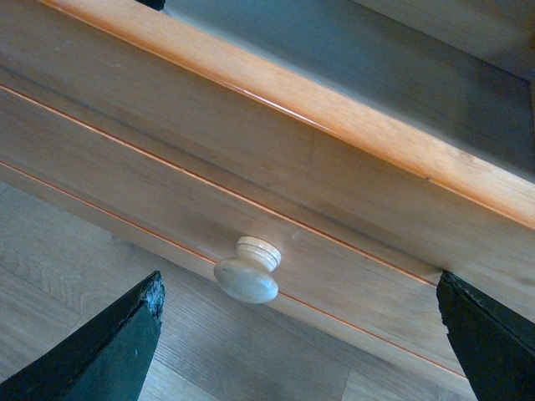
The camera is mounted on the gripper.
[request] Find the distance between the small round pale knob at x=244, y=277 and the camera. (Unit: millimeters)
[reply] About 107 mm.
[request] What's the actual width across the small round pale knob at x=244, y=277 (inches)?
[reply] About 0.8 in.
